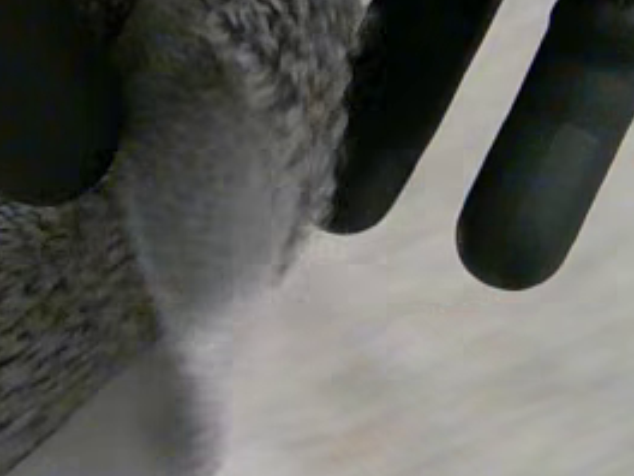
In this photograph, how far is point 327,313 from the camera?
591 millimetres

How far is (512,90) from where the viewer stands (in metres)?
0.56

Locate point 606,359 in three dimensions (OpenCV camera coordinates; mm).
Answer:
(166, 71, 564)

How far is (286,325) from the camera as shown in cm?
59.6

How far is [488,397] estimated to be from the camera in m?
0.58

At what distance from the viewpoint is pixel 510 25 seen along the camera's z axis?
560 millimetres

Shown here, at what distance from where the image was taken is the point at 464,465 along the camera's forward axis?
583mm

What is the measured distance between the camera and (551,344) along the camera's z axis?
56.9 cm

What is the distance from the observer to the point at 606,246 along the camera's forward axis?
22.05 inches

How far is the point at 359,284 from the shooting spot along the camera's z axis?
587 mm
